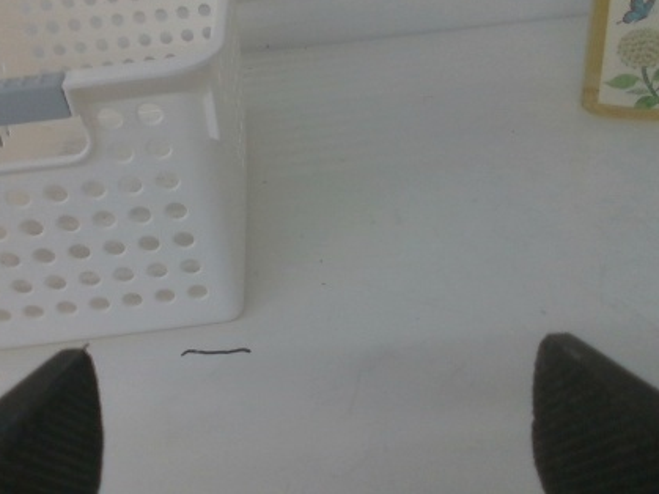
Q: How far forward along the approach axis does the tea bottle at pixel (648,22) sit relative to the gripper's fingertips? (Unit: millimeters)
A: 317
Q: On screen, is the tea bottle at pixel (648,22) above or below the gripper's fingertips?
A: above
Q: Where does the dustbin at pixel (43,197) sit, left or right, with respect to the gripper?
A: left
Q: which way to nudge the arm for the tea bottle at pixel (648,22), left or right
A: right
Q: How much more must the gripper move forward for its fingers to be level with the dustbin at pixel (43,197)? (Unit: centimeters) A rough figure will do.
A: 16
